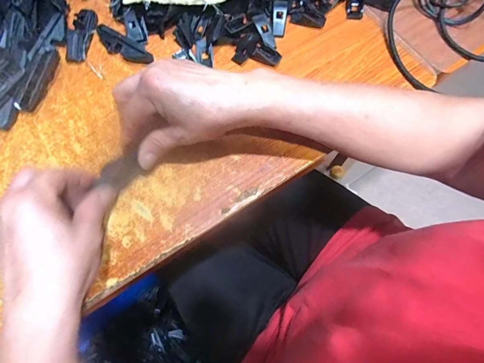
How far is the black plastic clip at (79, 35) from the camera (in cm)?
35.2
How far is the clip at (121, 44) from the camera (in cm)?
34.6
